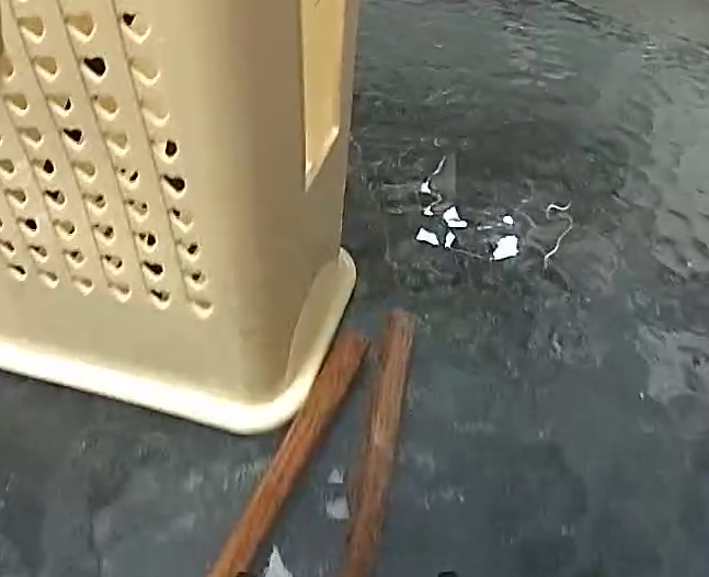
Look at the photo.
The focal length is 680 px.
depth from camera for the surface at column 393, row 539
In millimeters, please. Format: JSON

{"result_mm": 135}

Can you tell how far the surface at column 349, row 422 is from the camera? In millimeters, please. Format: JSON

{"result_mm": 155}

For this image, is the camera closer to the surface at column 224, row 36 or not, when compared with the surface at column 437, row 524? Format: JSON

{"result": true}

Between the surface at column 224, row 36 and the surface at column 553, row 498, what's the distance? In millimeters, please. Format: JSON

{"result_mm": 117}

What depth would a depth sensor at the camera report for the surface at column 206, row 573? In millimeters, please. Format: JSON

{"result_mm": 128}

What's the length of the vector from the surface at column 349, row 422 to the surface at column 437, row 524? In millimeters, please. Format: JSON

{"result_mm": 32}

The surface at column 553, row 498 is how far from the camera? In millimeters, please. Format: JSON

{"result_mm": 143}

